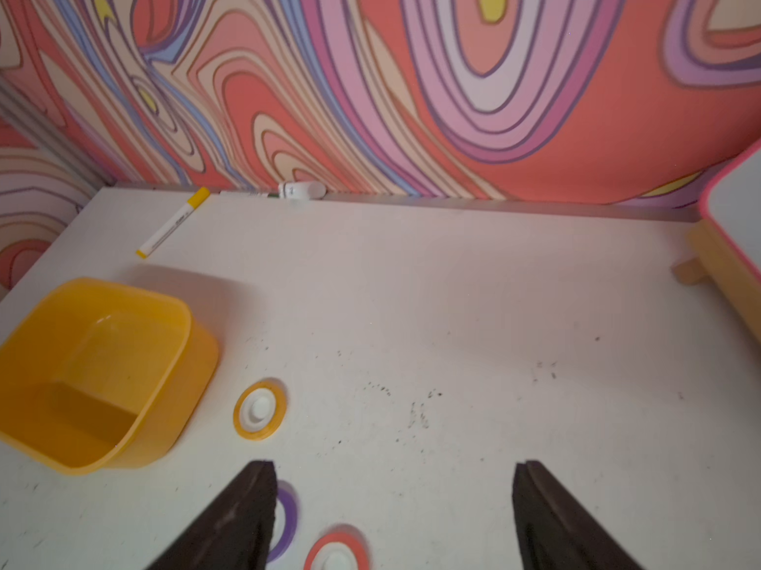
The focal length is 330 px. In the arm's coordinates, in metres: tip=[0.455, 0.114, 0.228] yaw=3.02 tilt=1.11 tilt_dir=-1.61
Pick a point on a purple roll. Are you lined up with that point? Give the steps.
Purple roll: pixel (291, 510)
Spot straight below the gripper: (452, 530)
Gap right in the image ≈ -0.142 m
Gap up in the image ≈ 0.014 m
Image right, in the arm's axes = (cos(yaw), sin(yaw)) = (cos(3.02), sin(3.02)) = (-0.993, 0.121)
Image up, in the arm's axes = (-sin(yaw), cos(yaw)) = (-0.121, -0.993)
Move = gap right * image right + gap up * image up = -0.142 * (-0.993, 0.121) + 0.014 * (-0.121, -0.993) = (0.139, -0.031) m
New position = tip + move = (0.455, 0.114) + (0.139, -0.031) = (0.594, 0.083) m
Distance to move = sqrt(0.139^2 + (-0.031)^2) = 0.142 m
Lined up (within 0.02 m)? 0.142 >= 0.02, so no
